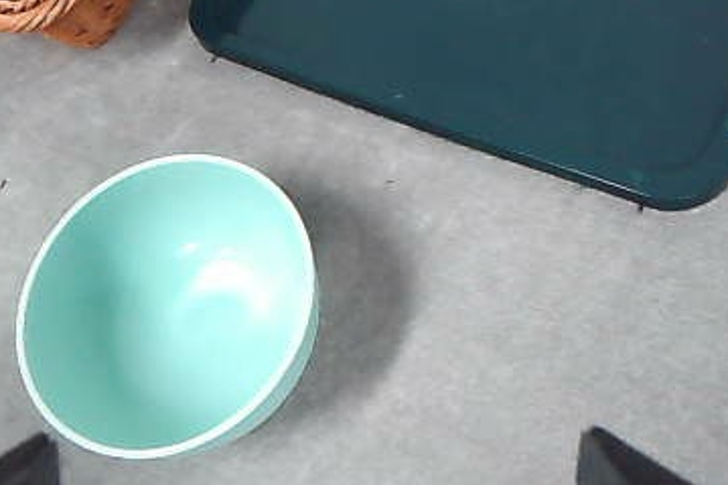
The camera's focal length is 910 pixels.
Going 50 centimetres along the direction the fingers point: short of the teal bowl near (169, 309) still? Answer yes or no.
no
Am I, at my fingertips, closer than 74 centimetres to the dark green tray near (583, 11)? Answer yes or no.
yes
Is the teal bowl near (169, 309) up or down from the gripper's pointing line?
down
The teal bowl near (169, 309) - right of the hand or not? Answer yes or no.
no
